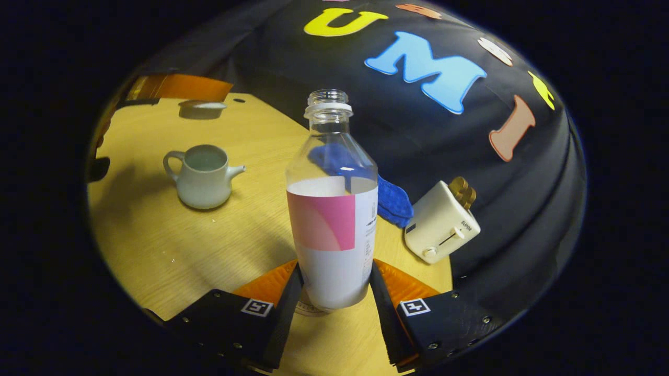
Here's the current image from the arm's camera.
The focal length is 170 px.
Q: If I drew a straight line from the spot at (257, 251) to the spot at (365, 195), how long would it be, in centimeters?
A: 16.7 cm
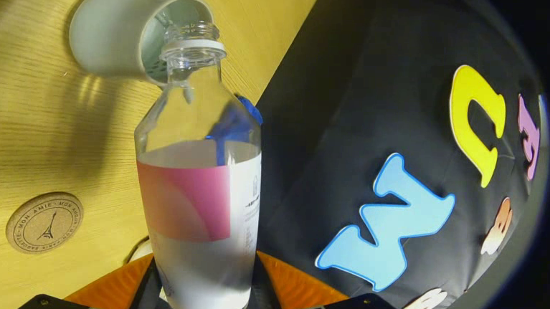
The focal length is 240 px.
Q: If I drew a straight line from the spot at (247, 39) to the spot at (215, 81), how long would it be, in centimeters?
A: 31.7 cm
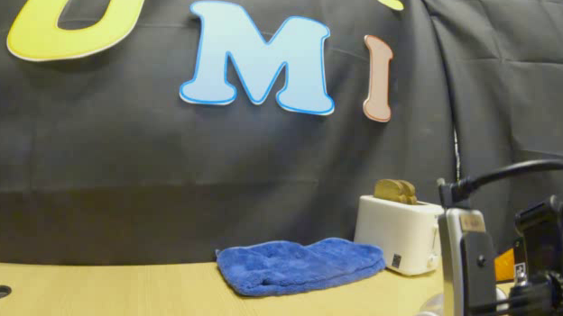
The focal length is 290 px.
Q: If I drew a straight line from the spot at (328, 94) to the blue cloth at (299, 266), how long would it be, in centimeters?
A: 49.1 cm
